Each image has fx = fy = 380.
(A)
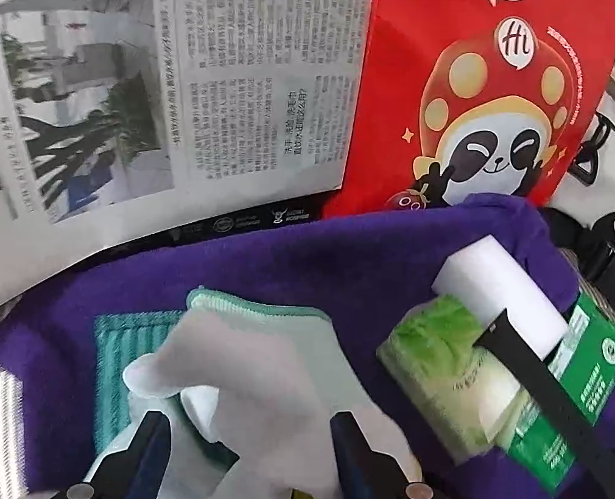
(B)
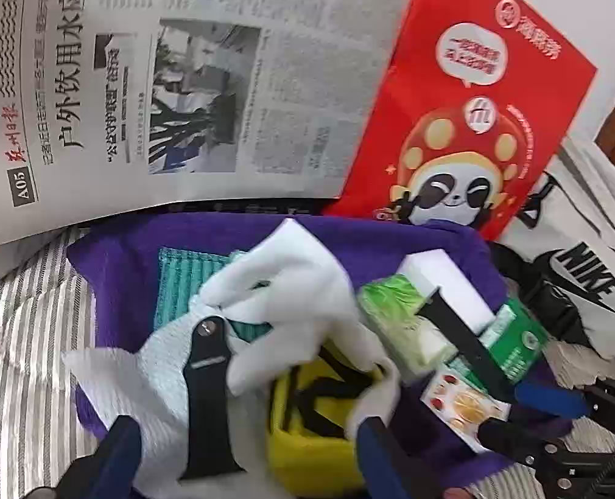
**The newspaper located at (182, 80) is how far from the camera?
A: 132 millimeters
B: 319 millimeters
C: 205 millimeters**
C

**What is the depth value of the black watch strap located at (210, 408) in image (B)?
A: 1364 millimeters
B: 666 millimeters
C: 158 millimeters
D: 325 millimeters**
C

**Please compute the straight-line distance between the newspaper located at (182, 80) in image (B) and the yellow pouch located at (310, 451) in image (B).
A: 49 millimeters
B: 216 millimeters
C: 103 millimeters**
B

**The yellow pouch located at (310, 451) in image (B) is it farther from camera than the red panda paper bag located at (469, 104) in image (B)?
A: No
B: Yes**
A

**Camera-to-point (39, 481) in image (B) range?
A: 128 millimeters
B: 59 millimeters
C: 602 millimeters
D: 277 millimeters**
A

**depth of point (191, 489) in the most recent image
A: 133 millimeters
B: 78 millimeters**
A

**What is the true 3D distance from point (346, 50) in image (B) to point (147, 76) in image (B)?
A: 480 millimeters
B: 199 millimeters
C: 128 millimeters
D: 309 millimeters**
C

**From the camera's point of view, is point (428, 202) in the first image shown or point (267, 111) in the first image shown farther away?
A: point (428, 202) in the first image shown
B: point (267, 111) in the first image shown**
A

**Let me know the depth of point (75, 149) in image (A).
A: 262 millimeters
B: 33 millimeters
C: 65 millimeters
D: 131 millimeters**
D

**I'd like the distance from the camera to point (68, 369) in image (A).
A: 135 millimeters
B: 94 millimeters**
A

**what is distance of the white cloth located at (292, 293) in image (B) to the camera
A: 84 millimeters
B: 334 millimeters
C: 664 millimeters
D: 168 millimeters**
D

